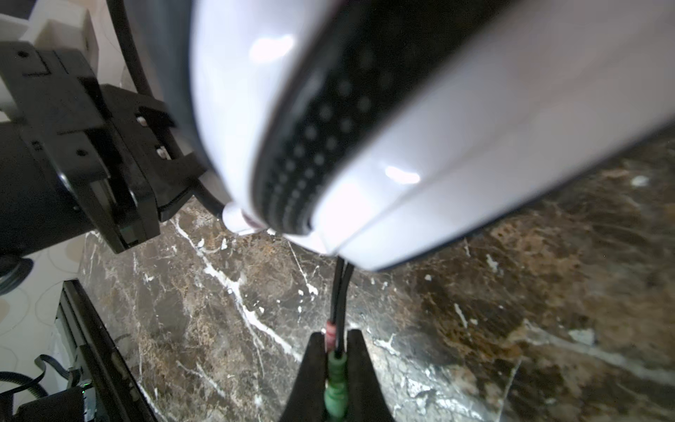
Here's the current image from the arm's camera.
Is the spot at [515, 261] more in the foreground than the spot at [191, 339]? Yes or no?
Yes

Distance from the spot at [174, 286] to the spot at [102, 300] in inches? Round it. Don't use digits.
Nine inches

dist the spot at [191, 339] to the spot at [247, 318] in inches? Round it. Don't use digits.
Three inches

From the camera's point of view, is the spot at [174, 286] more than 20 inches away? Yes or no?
No

